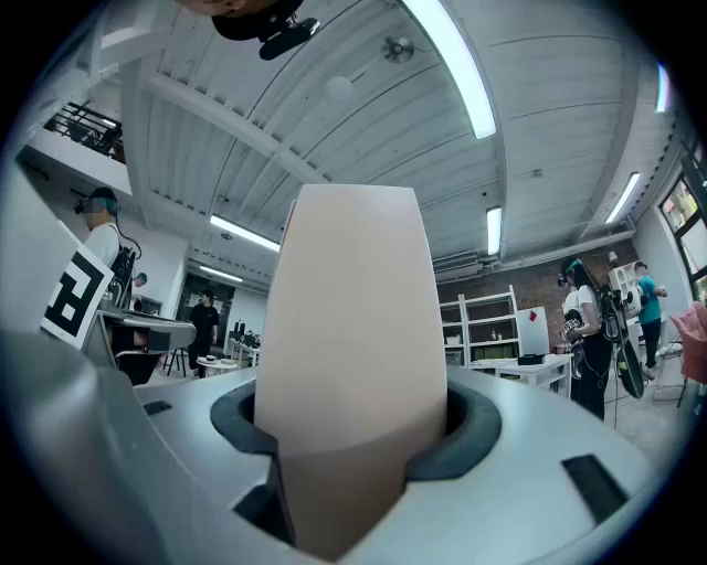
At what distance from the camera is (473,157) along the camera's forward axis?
137.8 cm

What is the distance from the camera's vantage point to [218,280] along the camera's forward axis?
15.473 feet

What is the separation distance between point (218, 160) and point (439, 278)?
4.714 m

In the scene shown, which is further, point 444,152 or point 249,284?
point 249,284

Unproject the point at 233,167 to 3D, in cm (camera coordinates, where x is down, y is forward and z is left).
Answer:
(-136.2, 158.1, 149.0)

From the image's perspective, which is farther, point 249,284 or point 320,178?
point 249,284

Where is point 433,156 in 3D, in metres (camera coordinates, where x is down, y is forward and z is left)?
(-1.312, 1.475, -0.876)

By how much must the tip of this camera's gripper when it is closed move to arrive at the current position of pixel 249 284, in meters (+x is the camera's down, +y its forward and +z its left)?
(0.209, 4.842, 3.421)

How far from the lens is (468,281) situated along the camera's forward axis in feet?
11.592

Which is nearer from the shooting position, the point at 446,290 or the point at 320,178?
the point at 320,178

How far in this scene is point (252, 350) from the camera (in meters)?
2.996

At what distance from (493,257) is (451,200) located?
1.921 meters

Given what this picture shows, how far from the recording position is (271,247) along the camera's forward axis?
8.447ft

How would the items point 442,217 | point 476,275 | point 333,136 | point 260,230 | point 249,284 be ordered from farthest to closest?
point 249,284
point 476,275
point 260,230
point 442,217
point 333,136

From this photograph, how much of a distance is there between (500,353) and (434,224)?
278.2 centimetres

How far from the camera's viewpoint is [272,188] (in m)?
1.970

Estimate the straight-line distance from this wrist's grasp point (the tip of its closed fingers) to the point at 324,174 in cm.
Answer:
215.9

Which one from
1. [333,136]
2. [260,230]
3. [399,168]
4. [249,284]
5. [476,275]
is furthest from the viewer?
[249,284]

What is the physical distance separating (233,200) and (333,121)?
187.8 centimetres

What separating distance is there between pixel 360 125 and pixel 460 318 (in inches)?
155.13

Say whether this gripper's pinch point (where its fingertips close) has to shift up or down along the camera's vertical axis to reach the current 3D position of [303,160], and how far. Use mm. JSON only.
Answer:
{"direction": "up", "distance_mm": 1355}

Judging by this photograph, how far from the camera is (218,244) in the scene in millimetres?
3270

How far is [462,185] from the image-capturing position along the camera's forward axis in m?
1.771

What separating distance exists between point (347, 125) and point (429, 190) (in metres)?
1.281

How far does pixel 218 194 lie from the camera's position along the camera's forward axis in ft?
6.378

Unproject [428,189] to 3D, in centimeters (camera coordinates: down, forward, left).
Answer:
(-113.3, 190.9, -97.2)

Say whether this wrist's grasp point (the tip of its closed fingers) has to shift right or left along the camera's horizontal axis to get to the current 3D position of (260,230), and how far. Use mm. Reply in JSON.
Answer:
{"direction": "left", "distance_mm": 1731}
